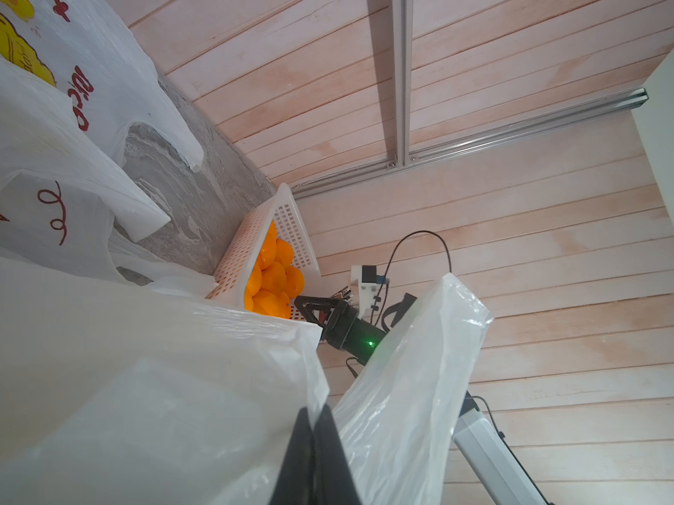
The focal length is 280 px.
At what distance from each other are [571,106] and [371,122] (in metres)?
0.514

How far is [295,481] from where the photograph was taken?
0.205 ft

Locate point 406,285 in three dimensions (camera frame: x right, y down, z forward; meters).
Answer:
(0.188, 0.086, 0.794)

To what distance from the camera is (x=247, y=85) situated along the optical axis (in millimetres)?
523

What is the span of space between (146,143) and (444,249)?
704mm

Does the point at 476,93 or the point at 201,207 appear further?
the point at 476,93

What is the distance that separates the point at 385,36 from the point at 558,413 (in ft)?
2.752

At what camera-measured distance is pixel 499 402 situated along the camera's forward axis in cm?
70.7

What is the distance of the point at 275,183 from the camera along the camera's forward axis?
84.2cm

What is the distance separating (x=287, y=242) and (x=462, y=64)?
499 millimetres

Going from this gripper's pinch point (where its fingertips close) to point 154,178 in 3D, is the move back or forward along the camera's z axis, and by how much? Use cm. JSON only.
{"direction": "forward", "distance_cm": 27.8}

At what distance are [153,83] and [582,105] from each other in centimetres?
94.9

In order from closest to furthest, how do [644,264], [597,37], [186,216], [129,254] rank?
1. [129,254]
2. [186,216]
3. [597,37]
4. [644,264]

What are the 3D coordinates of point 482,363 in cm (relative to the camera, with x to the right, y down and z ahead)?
(35.9, 26.0, 72.8)

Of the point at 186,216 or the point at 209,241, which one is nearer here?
the point at 186,216

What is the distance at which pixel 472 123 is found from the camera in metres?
0.759

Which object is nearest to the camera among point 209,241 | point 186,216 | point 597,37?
point 186,216

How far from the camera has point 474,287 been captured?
762mm

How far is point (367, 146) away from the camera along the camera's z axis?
768mm

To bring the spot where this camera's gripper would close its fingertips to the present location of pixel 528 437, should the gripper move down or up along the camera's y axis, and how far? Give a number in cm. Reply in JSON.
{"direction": "down", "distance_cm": 35.4}

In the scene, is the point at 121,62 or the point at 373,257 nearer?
the point at 121,62

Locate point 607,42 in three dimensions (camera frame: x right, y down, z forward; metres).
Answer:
(0.536, -0.392, 0.613)

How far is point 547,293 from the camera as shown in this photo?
72.9 cm

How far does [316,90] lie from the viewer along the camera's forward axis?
571 millimetres

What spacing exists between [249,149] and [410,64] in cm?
38.9

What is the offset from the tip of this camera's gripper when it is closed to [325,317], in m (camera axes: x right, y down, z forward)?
(-0.015, 0.053, 0.394)

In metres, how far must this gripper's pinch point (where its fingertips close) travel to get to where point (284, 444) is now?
0.076
